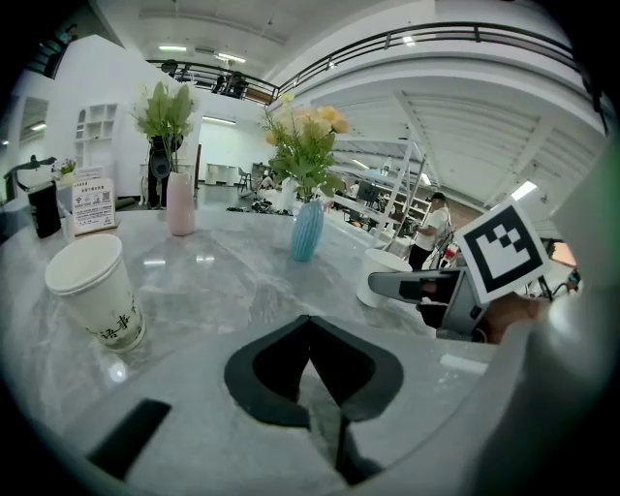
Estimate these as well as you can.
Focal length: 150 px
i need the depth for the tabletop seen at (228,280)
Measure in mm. Around 193 mm.
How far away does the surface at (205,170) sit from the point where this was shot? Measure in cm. Around 372.7 cm.
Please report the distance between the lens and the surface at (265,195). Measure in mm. Around 3382 mm.
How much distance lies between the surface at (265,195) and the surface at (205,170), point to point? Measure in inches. Around 97.8 in.
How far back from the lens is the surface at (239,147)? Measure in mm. Around 4107 mm.
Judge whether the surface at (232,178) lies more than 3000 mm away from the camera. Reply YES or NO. YES.
